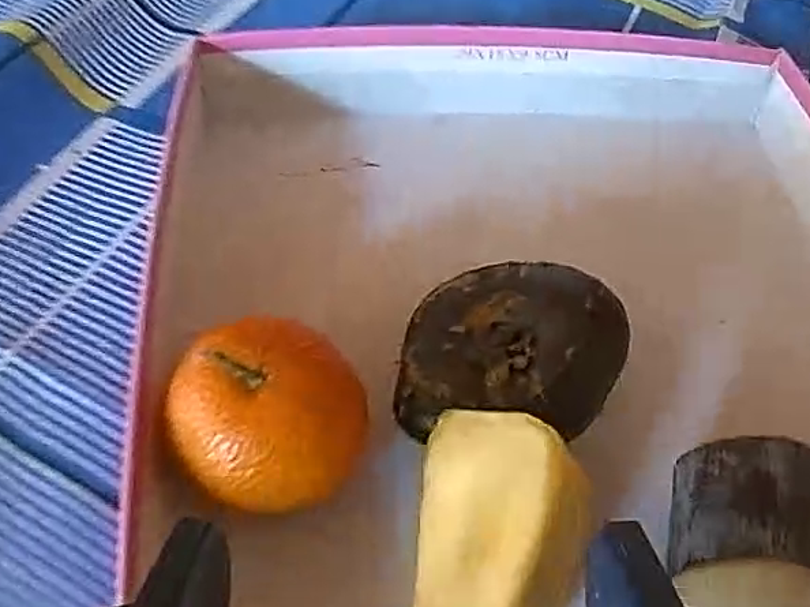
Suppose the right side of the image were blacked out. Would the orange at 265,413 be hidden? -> No
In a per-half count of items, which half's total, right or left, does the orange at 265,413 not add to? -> Right
